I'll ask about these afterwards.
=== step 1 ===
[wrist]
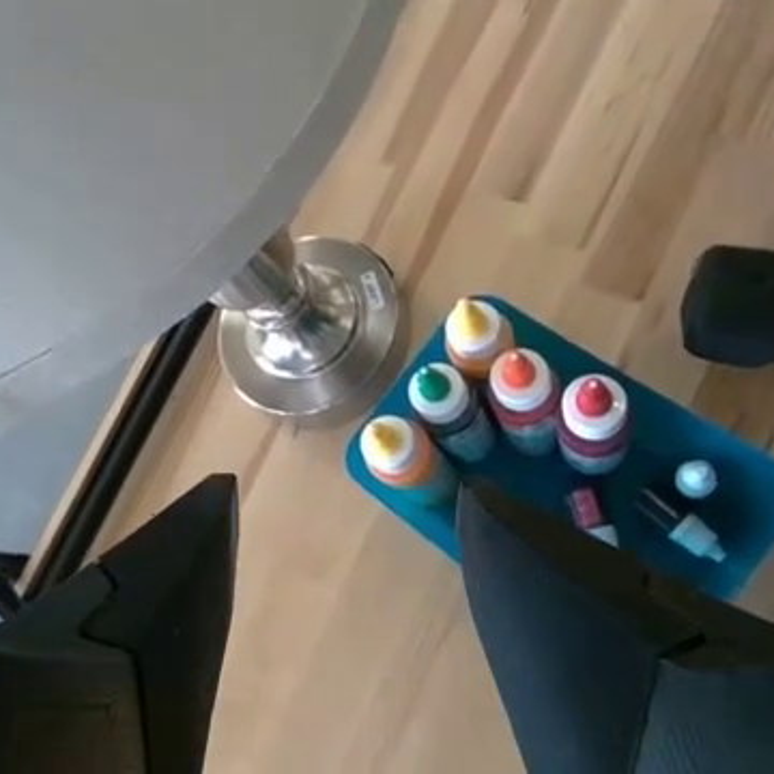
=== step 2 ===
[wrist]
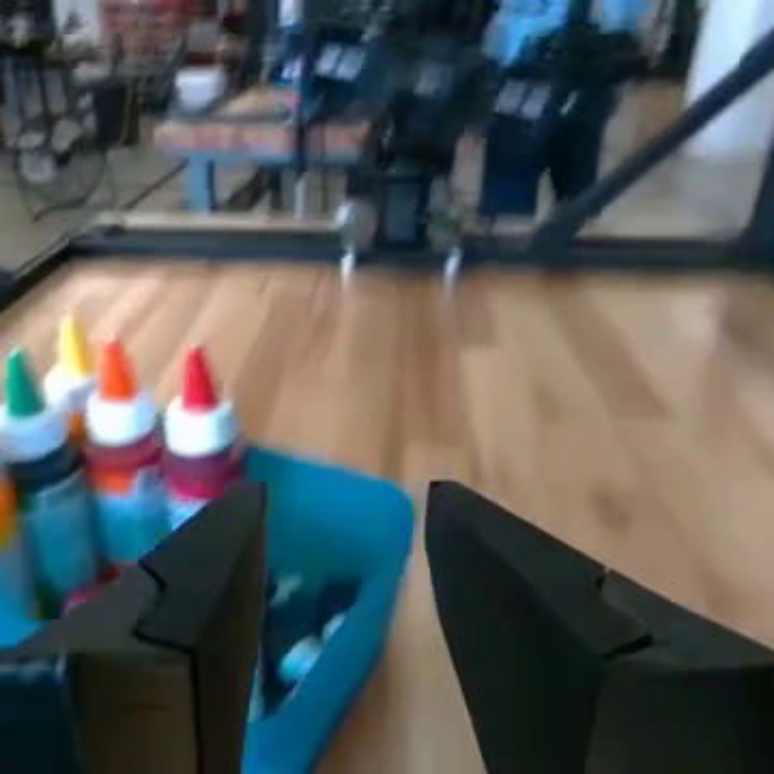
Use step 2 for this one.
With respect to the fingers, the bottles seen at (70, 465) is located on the left.
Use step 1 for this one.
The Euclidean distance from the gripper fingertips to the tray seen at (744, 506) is 300 millimetres.
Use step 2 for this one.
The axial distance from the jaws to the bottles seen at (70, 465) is 162 millimetres.
